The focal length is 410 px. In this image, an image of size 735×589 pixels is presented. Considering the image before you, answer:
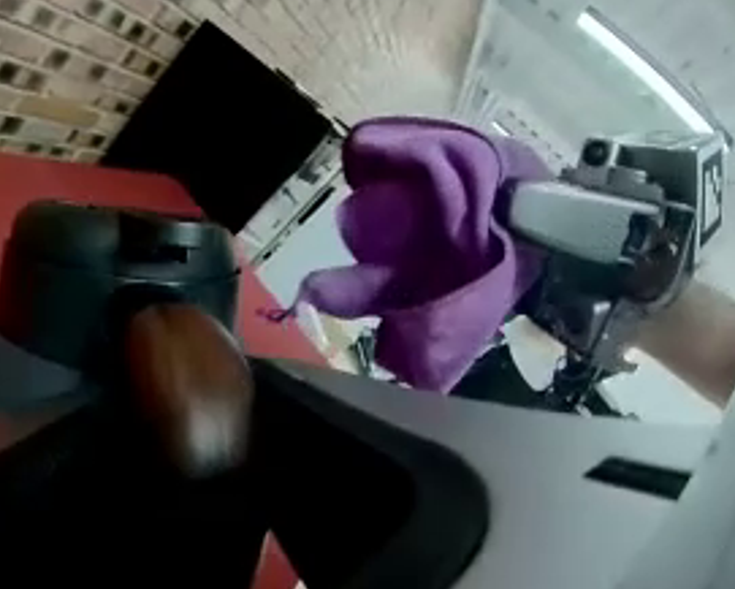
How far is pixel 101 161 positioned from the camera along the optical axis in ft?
2.740

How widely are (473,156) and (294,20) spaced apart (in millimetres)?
1161

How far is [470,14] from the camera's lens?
8.895ft

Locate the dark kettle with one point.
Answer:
[96,280]

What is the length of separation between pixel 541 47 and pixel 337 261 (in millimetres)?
3114

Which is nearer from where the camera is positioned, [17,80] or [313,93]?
[17,80]

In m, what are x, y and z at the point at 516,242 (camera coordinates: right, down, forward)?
(0.074, -0.022, 0.218)

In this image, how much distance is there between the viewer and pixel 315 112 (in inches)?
29.11

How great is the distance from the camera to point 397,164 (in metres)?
0.197

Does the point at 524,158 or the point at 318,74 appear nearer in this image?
the point at 524,158

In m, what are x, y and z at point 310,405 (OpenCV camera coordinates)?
(-0.011, 0.024, 0.091)

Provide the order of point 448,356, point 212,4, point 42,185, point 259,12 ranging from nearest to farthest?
point 448,356 → point 42,185 → point 212,4 → point 259,12

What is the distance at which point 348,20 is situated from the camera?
1326 mm

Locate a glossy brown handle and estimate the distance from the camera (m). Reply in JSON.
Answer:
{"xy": [188, 389], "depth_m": 0.091}

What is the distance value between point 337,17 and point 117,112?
2.932 ft

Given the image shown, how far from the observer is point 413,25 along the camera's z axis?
6.381ft

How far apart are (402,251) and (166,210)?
1.875ft

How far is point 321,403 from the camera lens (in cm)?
9.1

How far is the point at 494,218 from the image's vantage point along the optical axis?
21.2 centimetres
